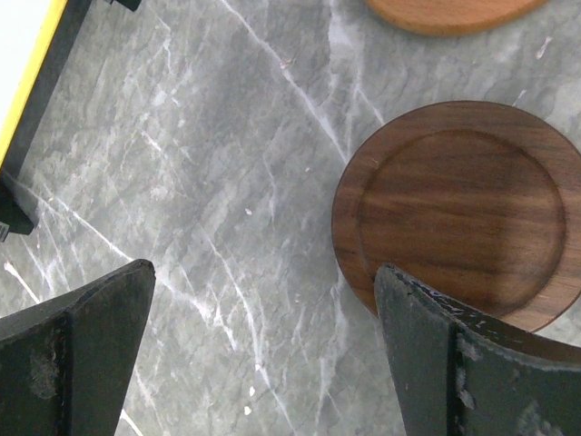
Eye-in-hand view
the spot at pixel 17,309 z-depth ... 0.257 m
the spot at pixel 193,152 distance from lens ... 0.192 m
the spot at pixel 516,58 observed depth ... 0.137 m
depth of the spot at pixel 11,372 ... 0.069 m
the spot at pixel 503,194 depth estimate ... 0.136 m
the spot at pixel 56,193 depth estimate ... 0.233 m
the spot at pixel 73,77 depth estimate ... 0.221 m
